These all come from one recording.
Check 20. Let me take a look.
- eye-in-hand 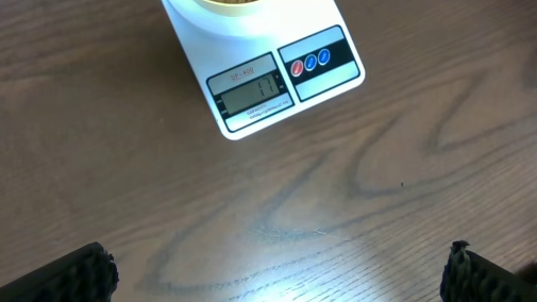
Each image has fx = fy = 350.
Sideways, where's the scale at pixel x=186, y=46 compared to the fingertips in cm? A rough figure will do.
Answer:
left: 9
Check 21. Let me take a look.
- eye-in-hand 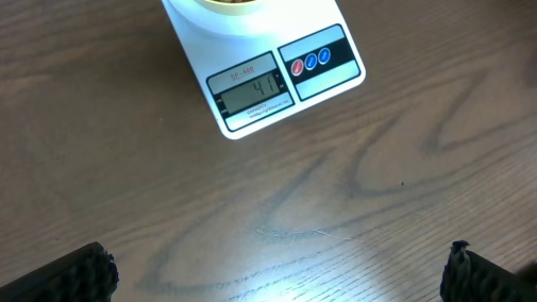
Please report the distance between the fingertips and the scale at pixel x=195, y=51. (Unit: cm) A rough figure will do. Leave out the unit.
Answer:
26
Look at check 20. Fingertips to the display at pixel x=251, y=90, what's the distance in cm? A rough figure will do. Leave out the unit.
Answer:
24
